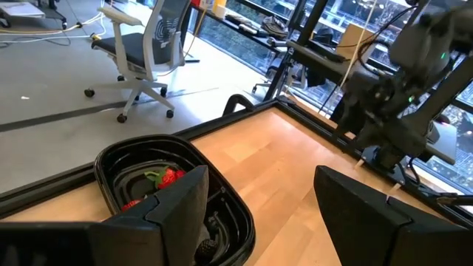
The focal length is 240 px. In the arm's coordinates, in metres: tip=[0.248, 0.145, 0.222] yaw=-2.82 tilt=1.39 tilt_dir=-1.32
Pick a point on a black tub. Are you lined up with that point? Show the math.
Black tub: pixel (134, 155)
Where the gripper would land if lowered vertically: below the image
Gap right in the image ≈ -0.110 m
Gap up in the image ≈ 0.212 m
Image right, in the arm's axes = (cos(yaw), sin(yaw)) = (cos(-2.82), sin(-2.82)) = (-0.949, -0.316)
Image up, in the arm's axes = (-sin(yaw), cos(yaw)) = (0.316, -0.949)
Move = gap right × image right + gap up × image up = -0.110 × (-0.949, -0.316) + 0.212 × (0.316, -0.949) = (0.171, -0.166) m
New position = tip + move = (0.248, 0.145) + (0.171, -0.166) = (0.419, -0.021) m
Distance to move = √(0.171² + (-0.166)²) = 0.238 m
Lined up (within 0.02 m)? 0.238 ≥ 0.02, so no
